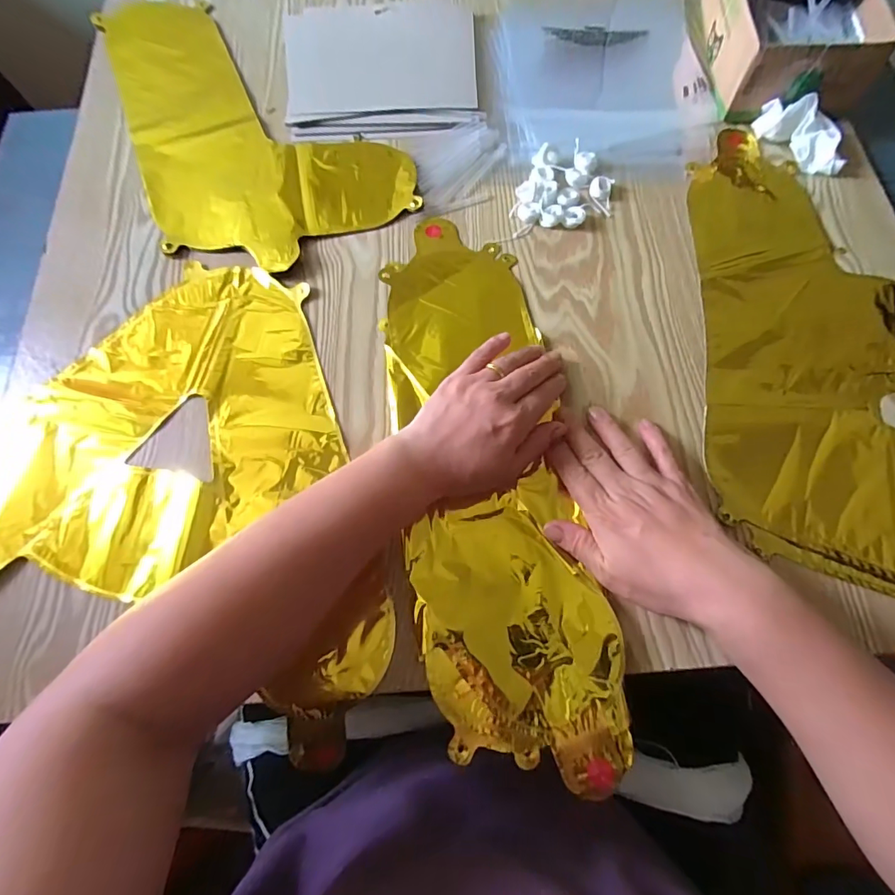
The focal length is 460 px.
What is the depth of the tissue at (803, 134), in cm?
44.2
